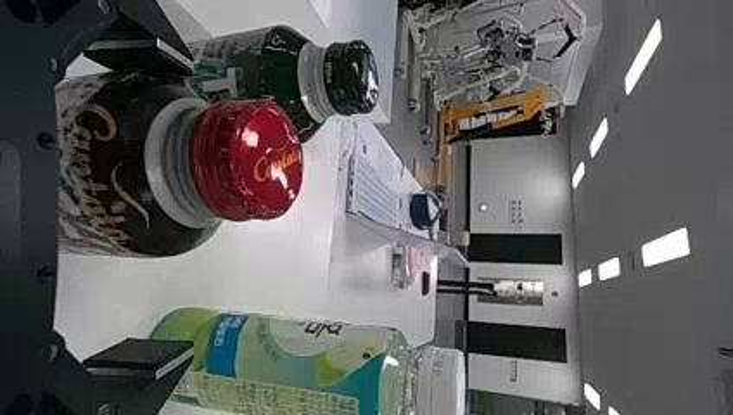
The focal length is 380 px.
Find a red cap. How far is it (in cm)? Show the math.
Location: (246, 146)
Edges: (247, 102), (247, 218)
Apparent span = 218 - 102 = 116 px
True span ~ 3.6 cm
Distance = focal length * true span / apparent span = 380 * 3.6 / 116 = 11.8 cm
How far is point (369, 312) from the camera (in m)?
0.91
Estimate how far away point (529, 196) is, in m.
7.84
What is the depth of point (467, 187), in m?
8.39
